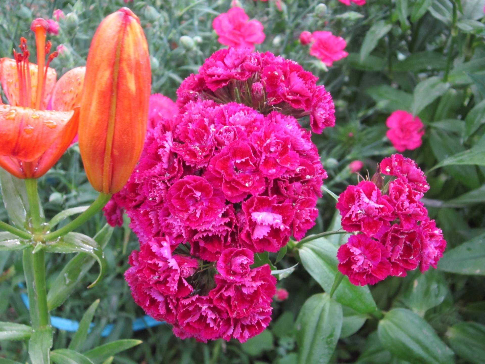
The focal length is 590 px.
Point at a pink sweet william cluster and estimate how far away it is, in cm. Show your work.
Position in the image: (216, 212)
Opposite edges: (184, 336), (257, 54)
Size in pixels = √((257 - 184)² + (336 - 54)²) = 291 px
Physical size ≈ 12.0 cm
Distance = focal length · physical size / size in pixels = 590 · 12.0 / 291 = 24.3 cm
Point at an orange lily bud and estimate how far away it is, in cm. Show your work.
Position in the image: (115, 101)
Opposite edges: (106, 192), (123, 7)
Size in pixels = √((123 - 106)² + (192 - 7)²) = 186 px
Physical size ≈ 6.7 cm
Distance = focal length · physical size / size in pixels = 590 · 6.7 / 186 = 21.3 cm
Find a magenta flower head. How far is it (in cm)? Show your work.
Position in the image: (388, 225)
Opposite edges: (373, 283), (402, 156)
Size in pixels = √((402 - 373)² + (283 - 156)²) = 130 px
Physical size ≈ 5.5 cm
Distance = focal length · physical size / size in pixels = 590 · 5.5 / 130 = 25.0 cm
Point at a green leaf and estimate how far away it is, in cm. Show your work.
Position in the image: (75, 271)
Opposite edges: (48, 305), (111, 226)
Size in pixels = √((111 - 48)² + (305 - 226)²) = 101 px
Physical size ≈ 5.0 cm
Distance = focal length · physical size / size in pixels = 590 · 5.0 / 101 = 29.2 cm
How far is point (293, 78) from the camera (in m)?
0.28
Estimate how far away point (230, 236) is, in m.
0.24
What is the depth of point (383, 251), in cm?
24.6
